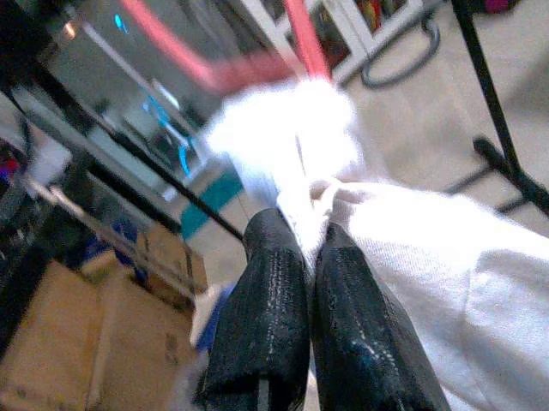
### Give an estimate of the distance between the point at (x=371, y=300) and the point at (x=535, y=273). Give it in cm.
5.6

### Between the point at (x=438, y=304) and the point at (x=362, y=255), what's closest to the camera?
point at (x=362, y=255)

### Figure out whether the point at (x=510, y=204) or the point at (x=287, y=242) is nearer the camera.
point at (x=287, y=242)

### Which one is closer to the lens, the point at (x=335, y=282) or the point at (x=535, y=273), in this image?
point at (x=335, y=282)

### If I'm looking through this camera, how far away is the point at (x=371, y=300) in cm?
6.1

